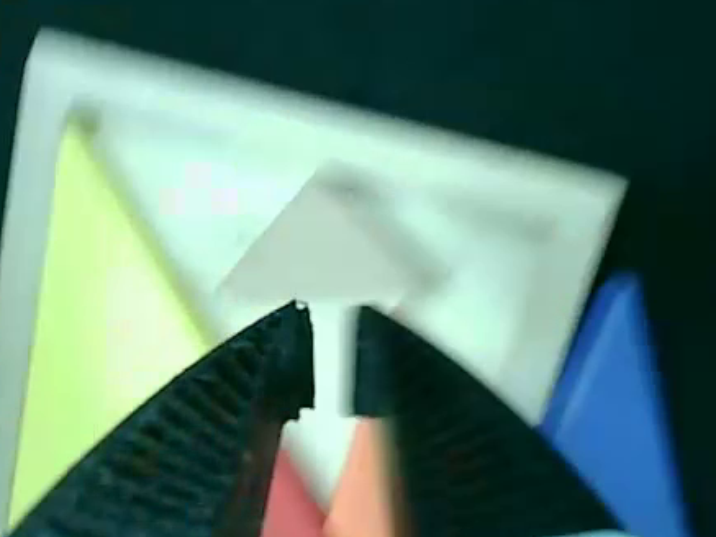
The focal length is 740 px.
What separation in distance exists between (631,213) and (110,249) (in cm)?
11.3

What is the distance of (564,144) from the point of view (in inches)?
5.94

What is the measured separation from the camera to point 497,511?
0.290ft

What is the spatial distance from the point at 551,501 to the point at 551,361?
68 millimetres

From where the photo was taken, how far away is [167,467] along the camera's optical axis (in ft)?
0.310

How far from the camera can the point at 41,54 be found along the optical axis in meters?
0.162

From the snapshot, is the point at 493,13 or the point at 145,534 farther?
the point at 493,13

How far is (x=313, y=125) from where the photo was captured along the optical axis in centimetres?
15.6

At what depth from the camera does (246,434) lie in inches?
3.97

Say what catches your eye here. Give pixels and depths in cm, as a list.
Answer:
- pale triangle (325,248): 16.1 cm

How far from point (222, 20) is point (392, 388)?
0.295 feet

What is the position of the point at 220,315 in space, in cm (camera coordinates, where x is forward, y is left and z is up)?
(16.9, 3.1, -1.1)

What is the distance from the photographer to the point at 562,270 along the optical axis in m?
0.150

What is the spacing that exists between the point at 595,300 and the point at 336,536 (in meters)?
0.077

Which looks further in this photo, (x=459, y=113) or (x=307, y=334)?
(x=459, y=113)

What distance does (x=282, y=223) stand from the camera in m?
0.162

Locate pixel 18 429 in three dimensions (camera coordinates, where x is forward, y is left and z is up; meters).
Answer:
(0.178, 0.080, -0.038)

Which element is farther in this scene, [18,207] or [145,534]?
[18,207]
